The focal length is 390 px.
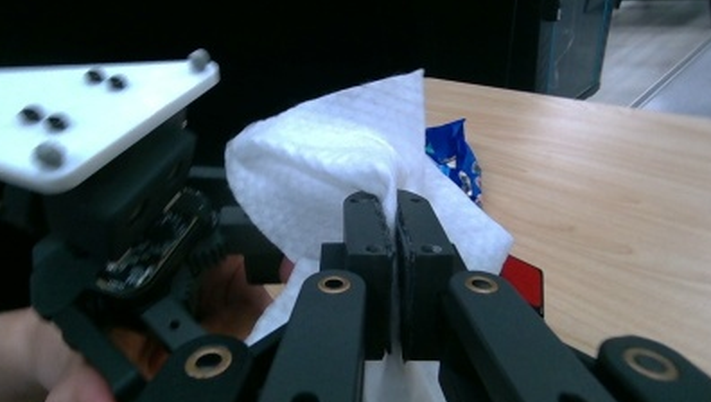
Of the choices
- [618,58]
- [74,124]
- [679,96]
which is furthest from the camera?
[618,58]

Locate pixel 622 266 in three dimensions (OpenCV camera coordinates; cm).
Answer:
(18.9, 4.6, 27.8)

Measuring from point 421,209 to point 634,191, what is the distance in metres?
0.333

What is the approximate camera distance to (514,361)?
54 millimetres

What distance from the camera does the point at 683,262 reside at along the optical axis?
0.888ft

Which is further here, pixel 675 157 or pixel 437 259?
pixel 675 157

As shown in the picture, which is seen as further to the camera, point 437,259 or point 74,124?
point 74,124

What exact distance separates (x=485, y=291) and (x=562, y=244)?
0.273 metres

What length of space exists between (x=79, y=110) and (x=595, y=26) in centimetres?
196.1

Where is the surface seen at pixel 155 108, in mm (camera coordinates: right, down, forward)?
(-57, -26, 109)

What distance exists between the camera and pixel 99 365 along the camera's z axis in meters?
0.112

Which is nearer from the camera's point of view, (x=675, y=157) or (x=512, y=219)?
(x=512, y=219)

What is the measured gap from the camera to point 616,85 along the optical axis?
191.9cm

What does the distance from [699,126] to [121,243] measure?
52.1 centimetres

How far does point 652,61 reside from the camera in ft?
6.846

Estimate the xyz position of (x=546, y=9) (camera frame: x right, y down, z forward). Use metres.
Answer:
(0.628, -0.629, 1.277)

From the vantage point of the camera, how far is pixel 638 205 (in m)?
0.325

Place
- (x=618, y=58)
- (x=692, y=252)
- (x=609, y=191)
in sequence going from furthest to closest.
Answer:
1. (x=618, y=58)
2. (x=609, y=191)
3. (x=692, y=252)

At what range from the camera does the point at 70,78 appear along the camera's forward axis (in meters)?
0.115

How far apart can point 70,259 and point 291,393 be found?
0.116 m

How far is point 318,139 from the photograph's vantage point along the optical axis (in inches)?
5.07

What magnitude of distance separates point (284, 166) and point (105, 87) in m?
0.057

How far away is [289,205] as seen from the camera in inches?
5.02
